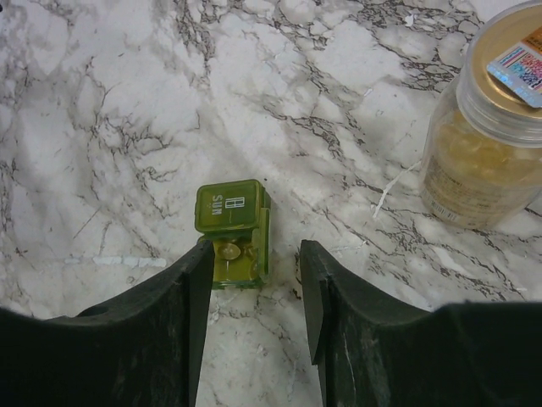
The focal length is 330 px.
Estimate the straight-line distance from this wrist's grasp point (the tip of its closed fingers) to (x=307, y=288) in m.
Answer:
0.03

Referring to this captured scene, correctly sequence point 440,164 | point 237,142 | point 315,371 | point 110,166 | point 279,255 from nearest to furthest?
point 440,164 → point 315,371 → point 279,255 → point 237,142 → point 110,166

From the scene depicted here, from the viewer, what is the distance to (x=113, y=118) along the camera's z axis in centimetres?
27.6

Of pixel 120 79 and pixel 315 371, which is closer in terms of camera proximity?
pixel 315 371

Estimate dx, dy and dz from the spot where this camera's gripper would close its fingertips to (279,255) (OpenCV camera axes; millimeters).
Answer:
(11, 11, 45)

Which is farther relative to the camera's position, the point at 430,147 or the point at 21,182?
the point at 21,182

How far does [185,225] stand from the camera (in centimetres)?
22.1

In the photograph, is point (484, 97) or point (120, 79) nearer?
point (484, 97)

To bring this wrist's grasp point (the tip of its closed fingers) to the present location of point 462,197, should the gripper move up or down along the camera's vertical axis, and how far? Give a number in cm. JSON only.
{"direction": "up", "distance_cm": 2.1}

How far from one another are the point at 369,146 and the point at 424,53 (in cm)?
6.9

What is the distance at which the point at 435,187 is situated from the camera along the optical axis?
0.15 m

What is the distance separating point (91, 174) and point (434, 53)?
260 mm

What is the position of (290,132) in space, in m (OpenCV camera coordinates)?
(0.011, -0.047, 0.217)

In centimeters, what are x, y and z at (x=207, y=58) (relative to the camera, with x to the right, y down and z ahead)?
(-5.2, -11.6, 26.1)

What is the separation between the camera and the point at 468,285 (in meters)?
0.16

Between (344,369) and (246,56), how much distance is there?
0.23 meters

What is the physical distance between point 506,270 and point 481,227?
0.02 metres

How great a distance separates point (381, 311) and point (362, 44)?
20.0cm

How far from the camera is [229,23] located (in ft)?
0.87

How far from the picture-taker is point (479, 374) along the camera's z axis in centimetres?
3.1

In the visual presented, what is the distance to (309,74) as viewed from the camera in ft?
0.74

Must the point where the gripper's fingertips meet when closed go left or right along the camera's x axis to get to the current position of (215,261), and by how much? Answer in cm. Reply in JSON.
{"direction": "left", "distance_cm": 2.6}

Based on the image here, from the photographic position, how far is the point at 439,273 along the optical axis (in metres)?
0.17

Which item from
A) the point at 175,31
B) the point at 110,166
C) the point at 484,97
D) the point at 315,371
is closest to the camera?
the point at 484,97

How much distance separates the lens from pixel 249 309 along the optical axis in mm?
190

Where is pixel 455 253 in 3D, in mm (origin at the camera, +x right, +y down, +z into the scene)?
(91, 24, 165)

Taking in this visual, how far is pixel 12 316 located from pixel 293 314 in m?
0.16
